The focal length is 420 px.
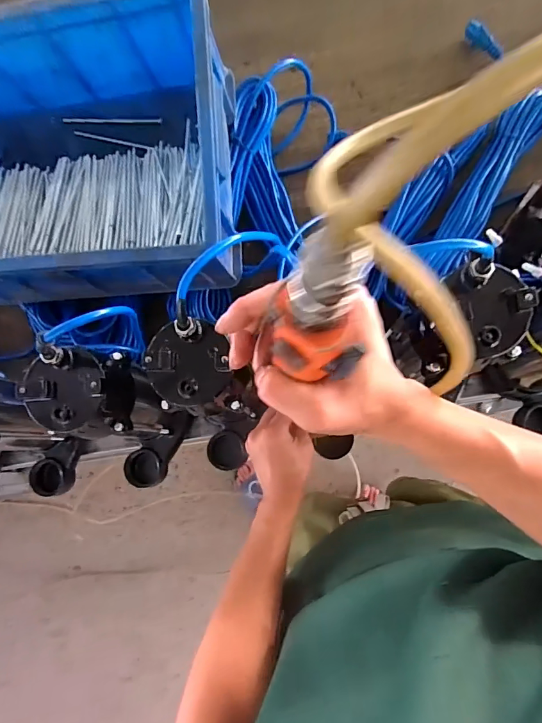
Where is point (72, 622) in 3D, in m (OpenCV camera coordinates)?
(-0.749, 0.990, 1.464)

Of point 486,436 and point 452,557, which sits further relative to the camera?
point 452,557

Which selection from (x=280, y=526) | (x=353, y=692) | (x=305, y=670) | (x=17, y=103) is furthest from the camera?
(x=17, y=103)

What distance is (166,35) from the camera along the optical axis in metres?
0.563

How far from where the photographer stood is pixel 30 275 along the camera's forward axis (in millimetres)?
580

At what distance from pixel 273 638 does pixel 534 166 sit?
0.792 m

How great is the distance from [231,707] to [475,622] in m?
0.200

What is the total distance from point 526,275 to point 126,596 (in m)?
1.640

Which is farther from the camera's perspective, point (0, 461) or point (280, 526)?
point (0, 461)

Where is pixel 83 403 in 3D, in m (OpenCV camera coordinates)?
(-0.181, 0.044, 0.407)

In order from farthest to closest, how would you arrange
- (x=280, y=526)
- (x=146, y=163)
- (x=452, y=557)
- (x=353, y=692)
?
(x=146, y=163)
(x=280, y=526)
(x=452, y=557)
(x=353, y=692)

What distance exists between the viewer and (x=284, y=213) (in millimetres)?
650

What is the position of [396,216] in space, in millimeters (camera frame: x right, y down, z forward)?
(174, -193, 625)

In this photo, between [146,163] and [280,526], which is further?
[146,163]

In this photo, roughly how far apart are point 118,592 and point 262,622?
4.595 ft

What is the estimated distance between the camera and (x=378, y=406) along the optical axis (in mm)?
263

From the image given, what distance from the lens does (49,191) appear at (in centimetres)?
62.9

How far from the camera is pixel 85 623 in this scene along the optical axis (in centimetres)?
148.0

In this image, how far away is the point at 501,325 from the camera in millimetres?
377

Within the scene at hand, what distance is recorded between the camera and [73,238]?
60.0 cm

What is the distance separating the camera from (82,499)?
130.2cm

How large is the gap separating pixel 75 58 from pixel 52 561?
4.564ft

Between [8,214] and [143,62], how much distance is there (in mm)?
269
